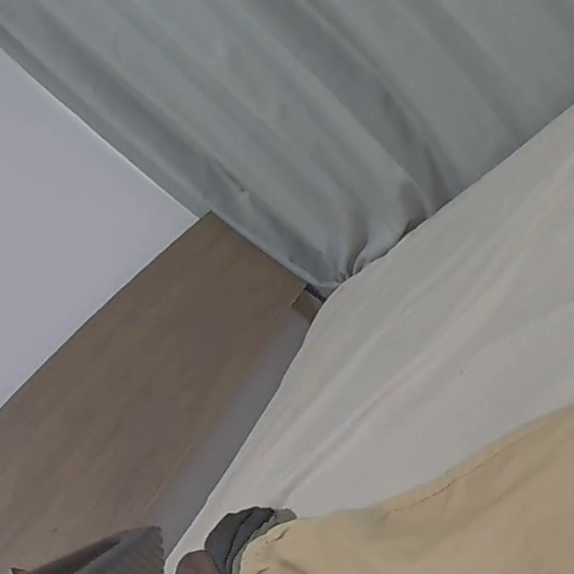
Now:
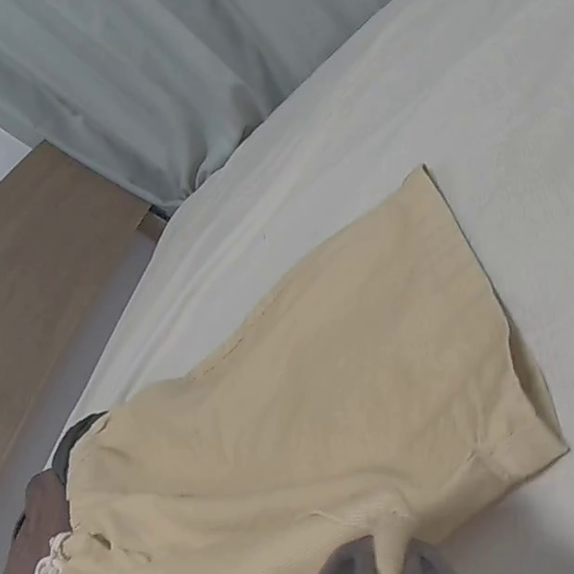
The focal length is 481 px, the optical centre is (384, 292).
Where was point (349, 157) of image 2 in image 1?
[560, 309]
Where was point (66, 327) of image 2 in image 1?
[217, 397]
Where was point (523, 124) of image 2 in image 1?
out of view
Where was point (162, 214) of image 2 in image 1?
[317, 294]
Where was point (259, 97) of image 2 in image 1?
[426, 194]
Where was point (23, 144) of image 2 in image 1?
[190, 214]
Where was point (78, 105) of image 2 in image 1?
[246, 183]
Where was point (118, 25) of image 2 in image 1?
[293, 114]
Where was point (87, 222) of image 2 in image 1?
[246, 296]
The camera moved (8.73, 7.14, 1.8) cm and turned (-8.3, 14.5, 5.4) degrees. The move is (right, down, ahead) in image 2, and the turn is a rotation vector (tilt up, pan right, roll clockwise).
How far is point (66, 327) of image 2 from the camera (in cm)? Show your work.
Same point in image 1: (217, 397)
Lens distortion: too large to triangulate
Estimated depth ≈ 104.0 cm
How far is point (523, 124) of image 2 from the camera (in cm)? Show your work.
Same point in image 1: out of view, so can't triangulate
Estimated depth ≈ 27.1 cm
